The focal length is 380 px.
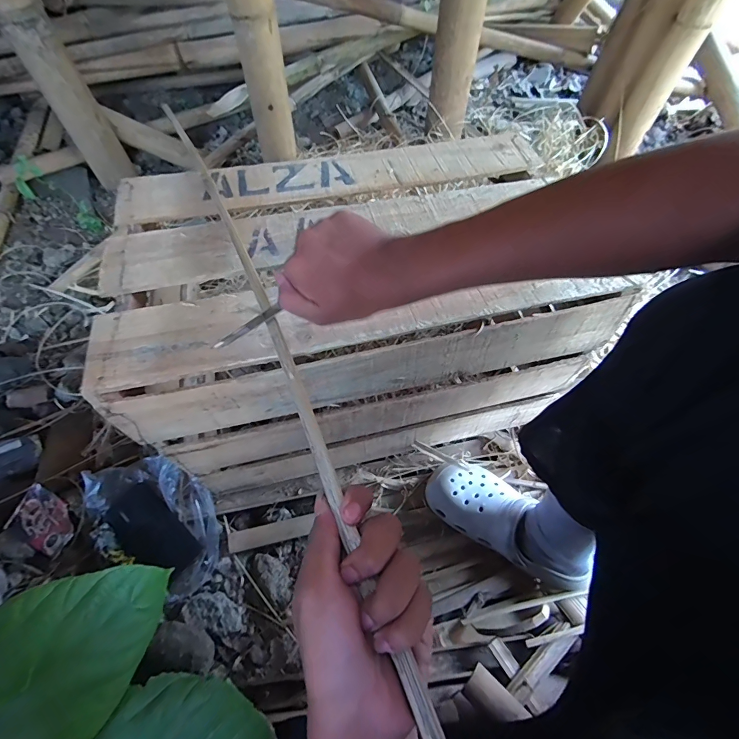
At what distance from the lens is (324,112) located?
1.270 metres

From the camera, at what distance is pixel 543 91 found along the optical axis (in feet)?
4.597

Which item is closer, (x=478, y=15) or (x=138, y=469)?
(x=138, y=469)

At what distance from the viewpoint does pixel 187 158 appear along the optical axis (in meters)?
1.075

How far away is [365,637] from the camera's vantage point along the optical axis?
211mm

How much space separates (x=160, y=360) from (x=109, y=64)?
1.137 meters

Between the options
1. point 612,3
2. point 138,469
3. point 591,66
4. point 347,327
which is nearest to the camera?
point 347,327

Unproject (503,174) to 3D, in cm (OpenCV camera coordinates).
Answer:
(19.4, -28.1, 54.9)

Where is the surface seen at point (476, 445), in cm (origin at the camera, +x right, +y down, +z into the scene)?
(20.5, 14.6, 73.0)

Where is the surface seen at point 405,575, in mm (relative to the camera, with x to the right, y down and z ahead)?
(21, 121, 223)

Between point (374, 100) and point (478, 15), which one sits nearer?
point (478, 15)

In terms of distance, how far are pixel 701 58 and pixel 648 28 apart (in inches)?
18.38

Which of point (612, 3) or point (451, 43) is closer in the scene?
point (451, 43)

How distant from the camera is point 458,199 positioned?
502 mm

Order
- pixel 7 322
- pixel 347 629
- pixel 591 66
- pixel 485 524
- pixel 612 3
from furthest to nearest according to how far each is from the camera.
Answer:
pixel 612 3
pixel 591 66
pixel 7 322
pixel 485 524
pixel 347 629

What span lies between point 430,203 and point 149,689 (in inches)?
22.89

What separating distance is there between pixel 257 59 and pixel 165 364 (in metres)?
0.727

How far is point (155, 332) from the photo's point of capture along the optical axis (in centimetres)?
38.4

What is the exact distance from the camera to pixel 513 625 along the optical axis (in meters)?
0.568

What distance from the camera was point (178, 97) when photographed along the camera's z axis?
4.187ft

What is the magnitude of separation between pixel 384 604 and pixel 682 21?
130.3 cm

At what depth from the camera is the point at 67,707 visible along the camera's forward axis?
27.5 cm

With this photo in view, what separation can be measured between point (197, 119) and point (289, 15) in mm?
444
